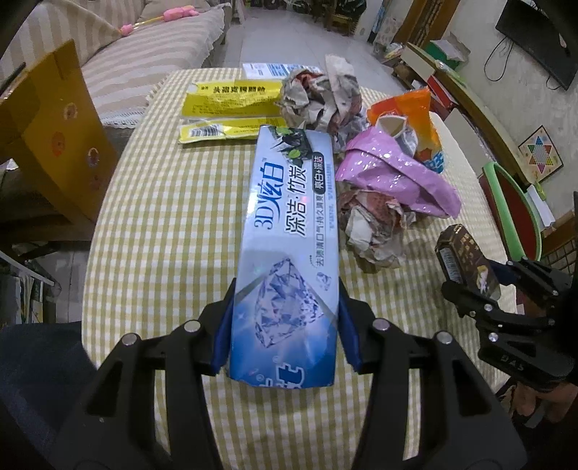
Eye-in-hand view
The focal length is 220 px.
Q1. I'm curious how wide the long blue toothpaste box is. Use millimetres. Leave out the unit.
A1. 46

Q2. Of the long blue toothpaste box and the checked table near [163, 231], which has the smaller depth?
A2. long blue toothpaste box

